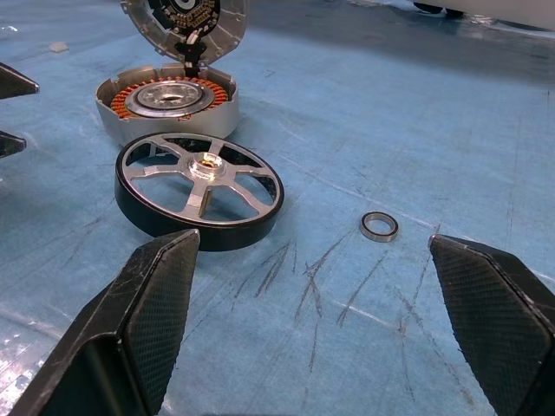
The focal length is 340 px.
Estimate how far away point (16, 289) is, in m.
0.152
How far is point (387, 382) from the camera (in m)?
0.127
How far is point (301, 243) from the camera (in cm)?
17.8
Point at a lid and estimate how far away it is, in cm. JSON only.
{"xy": [187, 30], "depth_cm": 25.3}
